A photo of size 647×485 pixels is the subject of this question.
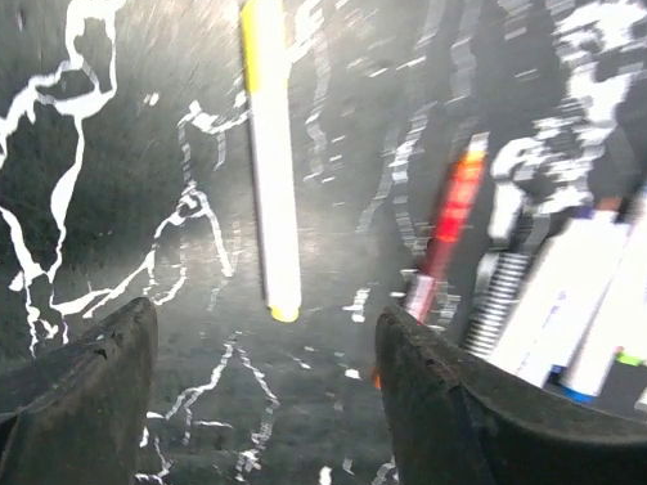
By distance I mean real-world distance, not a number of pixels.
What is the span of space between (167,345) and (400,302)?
4.23 inches

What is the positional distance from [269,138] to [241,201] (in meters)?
0.03

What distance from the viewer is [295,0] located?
0.670 ft

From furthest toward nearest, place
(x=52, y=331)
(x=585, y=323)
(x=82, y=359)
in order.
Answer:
1. (x=585, y=323)
2. (x=52, y=331)
3. (x=82, y=359)

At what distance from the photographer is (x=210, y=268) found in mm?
221

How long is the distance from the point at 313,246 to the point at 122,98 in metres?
0.10

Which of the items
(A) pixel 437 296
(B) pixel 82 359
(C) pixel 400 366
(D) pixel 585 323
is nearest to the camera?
(B) pixel 82 359

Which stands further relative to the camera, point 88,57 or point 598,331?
point 598,331

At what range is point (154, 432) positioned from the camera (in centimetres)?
23.3

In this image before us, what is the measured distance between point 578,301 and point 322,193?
0.15m

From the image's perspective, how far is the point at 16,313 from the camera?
0.20m

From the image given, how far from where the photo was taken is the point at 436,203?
25.3 centimetres

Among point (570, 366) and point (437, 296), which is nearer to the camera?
point (437, 296)

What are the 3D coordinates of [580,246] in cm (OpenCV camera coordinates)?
(12.6, 0.2, 28.5)

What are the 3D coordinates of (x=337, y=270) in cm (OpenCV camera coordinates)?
(0.6, 1.2, 24.4)

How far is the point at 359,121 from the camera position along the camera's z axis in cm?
22.8

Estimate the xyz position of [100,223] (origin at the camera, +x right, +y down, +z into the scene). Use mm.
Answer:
(-82, -7, 199)

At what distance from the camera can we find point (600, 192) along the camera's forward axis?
28.9 cm

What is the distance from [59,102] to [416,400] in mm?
152

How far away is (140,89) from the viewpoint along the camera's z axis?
19.2 cm

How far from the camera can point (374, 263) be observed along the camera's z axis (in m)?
0.25

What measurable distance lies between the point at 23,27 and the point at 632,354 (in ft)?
1.11
